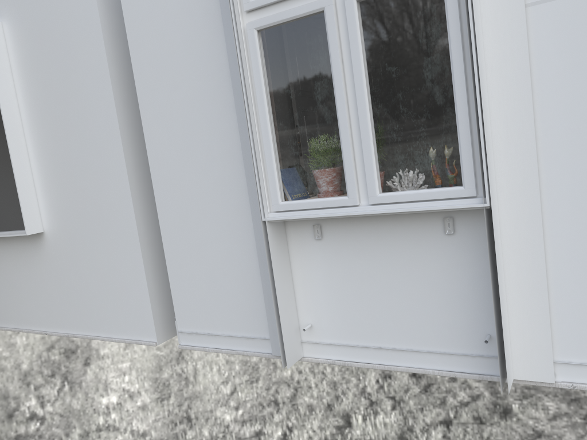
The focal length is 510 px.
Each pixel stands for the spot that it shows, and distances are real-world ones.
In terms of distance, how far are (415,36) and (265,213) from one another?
108 centimetres

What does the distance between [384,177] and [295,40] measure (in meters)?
0.77

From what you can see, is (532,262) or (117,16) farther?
(117,16)

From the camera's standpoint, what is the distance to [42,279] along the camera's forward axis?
154 inches

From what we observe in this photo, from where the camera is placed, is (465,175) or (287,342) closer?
(465,175)

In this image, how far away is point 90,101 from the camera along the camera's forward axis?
3289mm

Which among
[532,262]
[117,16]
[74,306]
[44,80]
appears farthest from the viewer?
[74,306]

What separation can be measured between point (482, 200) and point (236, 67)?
1.42m

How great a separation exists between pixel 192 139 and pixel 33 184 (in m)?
1.58

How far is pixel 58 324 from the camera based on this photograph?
12.8 ft

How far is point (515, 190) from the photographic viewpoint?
6.83 ft

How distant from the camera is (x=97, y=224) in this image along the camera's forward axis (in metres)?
3.47

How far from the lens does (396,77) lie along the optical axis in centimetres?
216

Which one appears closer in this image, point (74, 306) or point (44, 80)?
point (44, 80)

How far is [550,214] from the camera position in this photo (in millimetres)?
2057

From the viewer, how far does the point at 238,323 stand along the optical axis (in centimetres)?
299

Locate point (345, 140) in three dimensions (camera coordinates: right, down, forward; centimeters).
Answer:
(23, -35, 230)

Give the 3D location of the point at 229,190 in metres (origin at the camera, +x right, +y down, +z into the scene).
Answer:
(-0.36, -0.16, 2.85)

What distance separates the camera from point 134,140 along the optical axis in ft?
10.9

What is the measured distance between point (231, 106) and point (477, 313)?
1620 millimetres

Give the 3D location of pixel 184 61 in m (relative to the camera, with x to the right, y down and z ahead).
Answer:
(-0.61, -0.88, 2.85)

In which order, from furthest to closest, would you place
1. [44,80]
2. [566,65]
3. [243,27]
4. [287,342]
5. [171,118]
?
[44,80] > [171,118] > [287,342] > [243,27] > [566,65]

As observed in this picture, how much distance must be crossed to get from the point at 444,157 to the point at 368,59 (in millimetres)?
539
